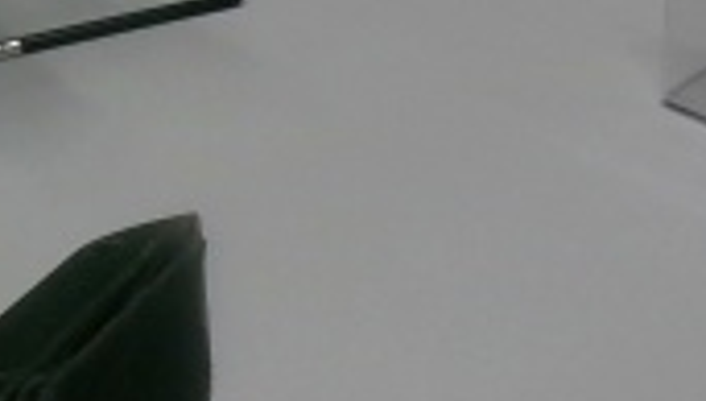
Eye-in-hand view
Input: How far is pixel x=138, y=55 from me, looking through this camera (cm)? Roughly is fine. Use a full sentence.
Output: Measured from the camera, pixel x=138, y=55 is 42 centimetres away.
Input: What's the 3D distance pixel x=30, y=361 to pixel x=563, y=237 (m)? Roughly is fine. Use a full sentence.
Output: The Euclidean distance from pixel x=30, y=361 to pixel x=563, y=237 measures 0.22 metres.
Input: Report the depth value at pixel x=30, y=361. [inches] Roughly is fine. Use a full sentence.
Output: The range from the camera to pixel x=30, y=361 is 3 inches.
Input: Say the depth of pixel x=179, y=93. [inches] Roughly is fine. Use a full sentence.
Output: The range from the camera to pixel x=179, y=93 is 15 inches.
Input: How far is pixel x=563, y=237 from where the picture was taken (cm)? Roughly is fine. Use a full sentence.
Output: Pixel x=563, y=237 has a depth from the camera of 27 centimetres.
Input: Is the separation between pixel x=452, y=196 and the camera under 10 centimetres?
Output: No.
